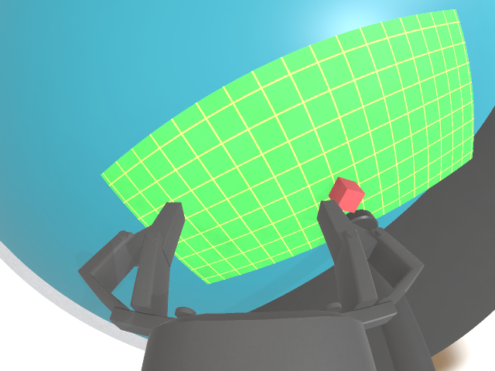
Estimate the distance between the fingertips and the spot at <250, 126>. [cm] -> Roughly 16.4 cm
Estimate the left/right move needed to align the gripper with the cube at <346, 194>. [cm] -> 13.2 cm to the right
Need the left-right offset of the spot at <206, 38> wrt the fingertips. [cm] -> 4.6 cm to the left
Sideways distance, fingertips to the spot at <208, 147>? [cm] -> 5.0 cm to the left
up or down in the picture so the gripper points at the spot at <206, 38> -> Up
